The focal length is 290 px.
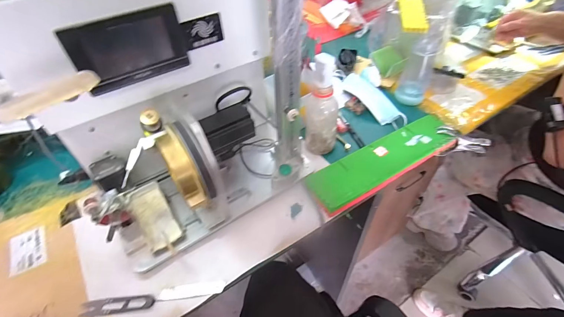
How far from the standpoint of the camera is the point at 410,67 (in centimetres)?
68.3

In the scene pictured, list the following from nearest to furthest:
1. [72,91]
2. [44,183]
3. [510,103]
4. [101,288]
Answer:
1. [72,91]
2. [101,288]
3. [44,183]
4. [510,103]

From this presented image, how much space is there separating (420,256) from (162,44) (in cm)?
123.3

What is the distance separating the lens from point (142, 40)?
373mm

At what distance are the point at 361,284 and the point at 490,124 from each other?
0.775 metres

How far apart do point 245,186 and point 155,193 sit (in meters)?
0.156

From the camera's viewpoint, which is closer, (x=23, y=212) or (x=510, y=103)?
(x=23, y=212)

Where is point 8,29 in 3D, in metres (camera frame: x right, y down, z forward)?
(-0.281, -0.132, 0.296)

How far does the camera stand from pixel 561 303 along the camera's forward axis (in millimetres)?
959

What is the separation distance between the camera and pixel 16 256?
47.3 centimetres

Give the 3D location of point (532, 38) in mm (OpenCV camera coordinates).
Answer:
(788, -377, 906)

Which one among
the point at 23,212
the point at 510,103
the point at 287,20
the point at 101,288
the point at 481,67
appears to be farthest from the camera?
the point at 481,67

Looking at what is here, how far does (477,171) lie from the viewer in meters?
0.939

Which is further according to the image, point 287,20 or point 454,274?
point 454,274

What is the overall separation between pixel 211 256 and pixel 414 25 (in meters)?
0.673

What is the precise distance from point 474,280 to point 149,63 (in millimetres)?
1250

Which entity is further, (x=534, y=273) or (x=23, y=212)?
(x=534, y=273)

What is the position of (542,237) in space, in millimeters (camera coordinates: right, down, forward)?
(724, 219, 801)

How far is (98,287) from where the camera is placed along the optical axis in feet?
1.425

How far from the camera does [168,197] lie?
0.511m

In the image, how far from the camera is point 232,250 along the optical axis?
462mm

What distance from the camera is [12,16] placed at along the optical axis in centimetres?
29.4

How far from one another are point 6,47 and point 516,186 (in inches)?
44.13
